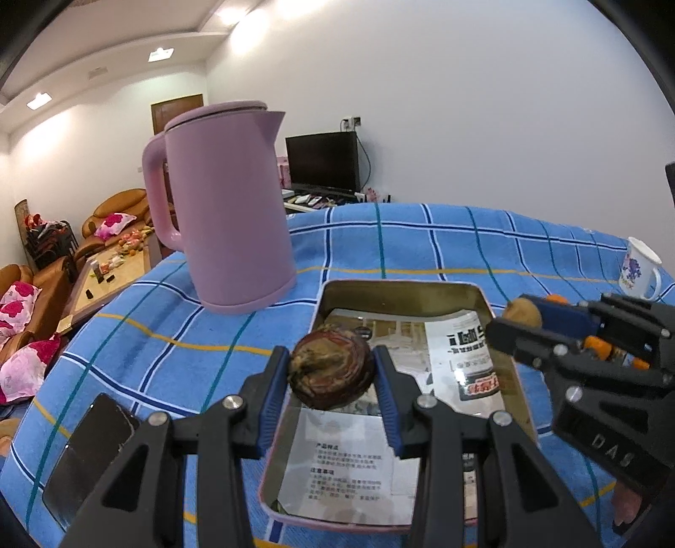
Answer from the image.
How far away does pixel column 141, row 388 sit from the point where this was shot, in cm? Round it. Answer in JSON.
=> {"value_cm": 18}
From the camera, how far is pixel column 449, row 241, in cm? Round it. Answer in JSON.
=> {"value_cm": 35}
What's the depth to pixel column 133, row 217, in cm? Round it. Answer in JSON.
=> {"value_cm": 253}
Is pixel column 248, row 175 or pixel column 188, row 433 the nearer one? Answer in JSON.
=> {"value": "pixel column 188, row 433"}
